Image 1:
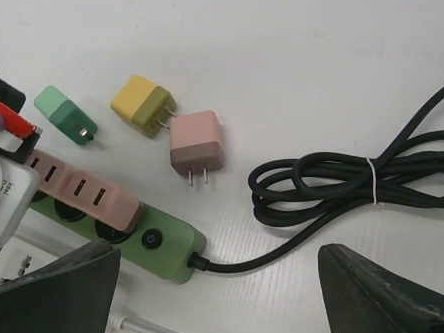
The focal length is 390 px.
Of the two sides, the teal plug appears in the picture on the left.
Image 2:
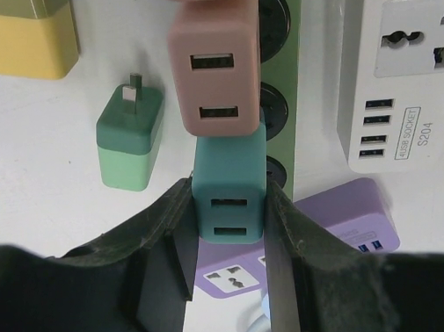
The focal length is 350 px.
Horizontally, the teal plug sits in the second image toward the left.
